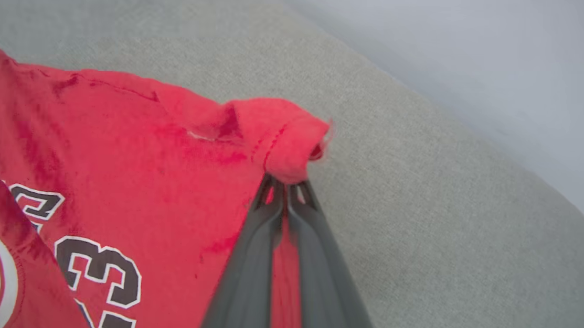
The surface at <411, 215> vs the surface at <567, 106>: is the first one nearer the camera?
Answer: yes
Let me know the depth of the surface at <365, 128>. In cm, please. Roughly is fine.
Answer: 31 centimetres
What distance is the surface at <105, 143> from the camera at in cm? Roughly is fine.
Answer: 23 centimetres
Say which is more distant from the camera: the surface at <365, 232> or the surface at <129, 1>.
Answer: the surface at <129, 1>
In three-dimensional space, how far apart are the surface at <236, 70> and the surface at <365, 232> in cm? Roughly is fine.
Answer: 23 centimetres
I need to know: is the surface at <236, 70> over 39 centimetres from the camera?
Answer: no
